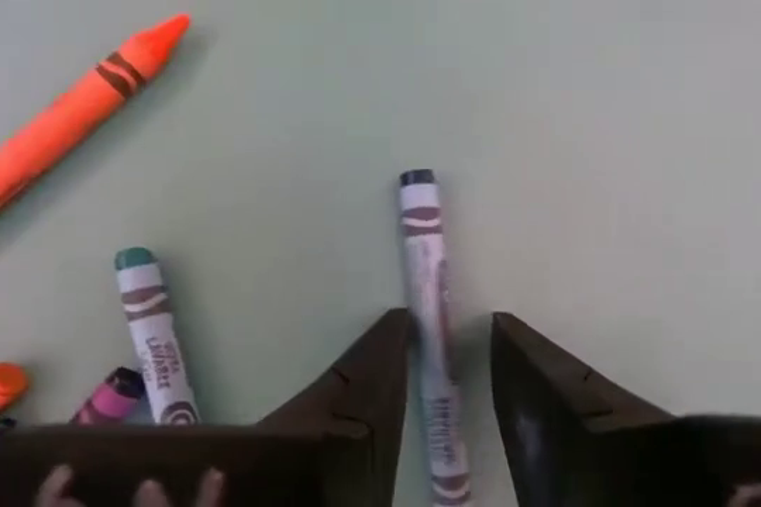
Comparing the purple-pink crayon at (x=107, y=407) with the orange crayon at (x=40, y=145), the object farther away from the gripper's fingertips is the orange crayon.
In image terms, to be aligned with the gripper, the blue-grey paper-wrapped crayon at (x=143, y=288) must travel to the right.
In image terms, the vertical direction the purple-pink crayon at (x=107, y=407) must move to reach the blue-grey paper-wrapped crayon at (x=143, y=288) is up.
